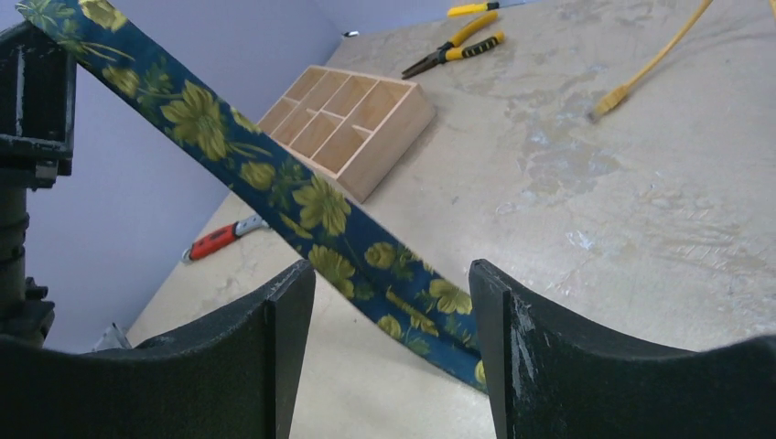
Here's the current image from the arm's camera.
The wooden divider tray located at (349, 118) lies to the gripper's left.
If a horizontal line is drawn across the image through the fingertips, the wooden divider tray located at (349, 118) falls above it.
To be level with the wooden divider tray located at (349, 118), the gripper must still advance 36.8 cm.
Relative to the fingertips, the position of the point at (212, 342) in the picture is lower.
